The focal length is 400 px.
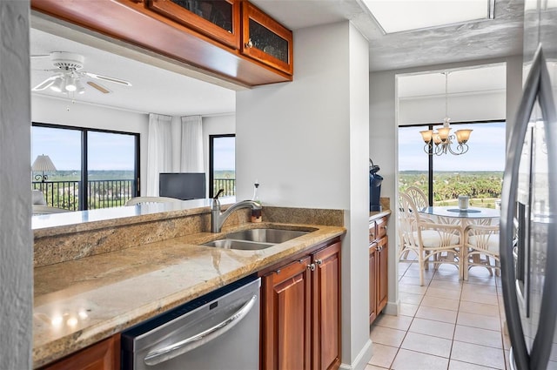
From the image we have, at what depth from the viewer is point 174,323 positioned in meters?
1.17

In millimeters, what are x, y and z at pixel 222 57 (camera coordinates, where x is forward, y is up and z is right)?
(2094, 678, -297)

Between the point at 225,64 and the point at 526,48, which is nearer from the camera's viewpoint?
the point at 526,48

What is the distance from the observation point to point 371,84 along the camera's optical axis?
12.3 feet

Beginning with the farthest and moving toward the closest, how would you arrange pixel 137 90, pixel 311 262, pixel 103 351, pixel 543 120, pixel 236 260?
pixel 137 90 → pixel 311 262 → pixel 236 260 → pixel 103 351 → pixel 543 120

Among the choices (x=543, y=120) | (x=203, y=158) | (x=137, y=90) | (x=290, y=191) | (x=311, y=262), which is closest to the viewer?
(x=543, y=120)

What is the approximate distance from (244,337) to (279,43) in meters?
1.79

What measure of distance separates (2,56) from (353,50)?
221 cm

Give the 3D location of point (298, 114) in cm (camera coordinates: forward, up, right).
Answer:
(263, 47, 14)

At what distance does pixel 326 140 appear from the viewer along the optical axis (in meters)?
2.54

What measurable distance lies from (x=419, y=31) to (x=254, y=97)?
1209 mm

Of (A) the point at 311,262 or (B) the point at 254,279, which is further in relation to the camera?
(A) the point at 311,262

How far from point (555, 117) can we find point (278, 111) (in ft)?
6.72

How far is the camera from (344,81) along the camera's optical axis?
248 cm

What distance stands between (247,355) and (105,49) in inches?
60.2

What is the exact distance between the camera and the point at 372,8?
2.29 meters

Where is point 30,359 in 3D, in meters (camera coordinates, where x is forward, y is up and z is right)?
(0.71, -0.32, -0.45)

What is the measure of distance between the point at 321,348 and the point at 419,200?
4149mm

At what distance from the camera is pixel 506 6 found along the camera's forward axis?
230cm

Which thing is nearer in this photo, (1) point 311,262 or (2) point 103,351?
(2) point 103,351

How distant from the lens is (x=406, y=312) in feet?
12.0

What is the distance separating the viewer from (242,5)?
2098mm

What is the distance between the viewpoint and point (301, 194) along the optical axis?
2648 mm
